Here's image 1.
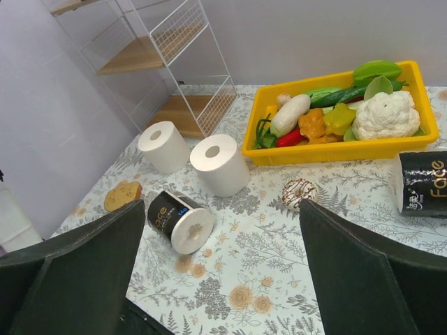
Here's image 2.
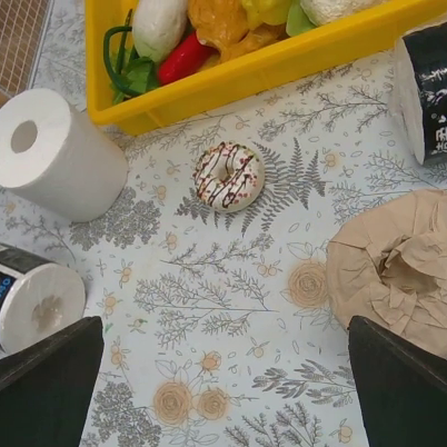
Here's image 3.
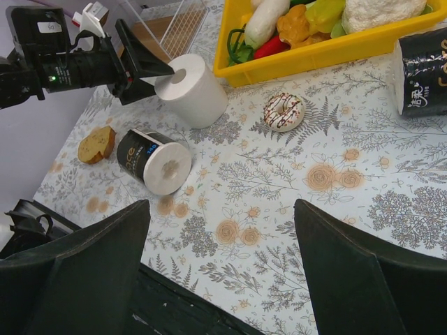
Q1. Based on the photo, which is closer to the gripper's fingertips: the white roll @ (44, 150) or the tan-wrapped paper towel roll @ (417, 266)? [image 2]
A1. tan-wrapped paper towel roll

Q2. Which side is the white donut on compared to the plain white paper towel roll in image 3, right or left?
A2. right

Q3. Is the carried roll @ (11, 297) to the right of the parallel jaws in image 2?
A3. No.

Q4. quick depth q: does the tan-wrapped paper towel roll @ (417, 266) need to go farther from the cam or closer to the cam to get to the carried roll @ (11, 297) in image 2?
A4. farther

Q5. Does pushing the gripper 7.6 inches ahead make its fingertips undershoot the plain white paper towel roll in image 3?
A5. Yes.

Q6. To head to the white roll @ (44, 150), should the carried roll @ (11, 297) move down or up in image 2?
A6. up

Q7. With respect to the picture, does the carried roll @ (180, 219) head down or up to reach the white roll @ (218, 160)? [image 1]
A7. up

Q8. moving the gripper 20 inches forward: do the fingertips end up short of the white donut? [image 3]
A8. No.

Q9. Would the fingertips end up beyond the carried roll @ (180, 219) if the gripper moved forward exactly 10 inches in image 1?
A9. Yes.

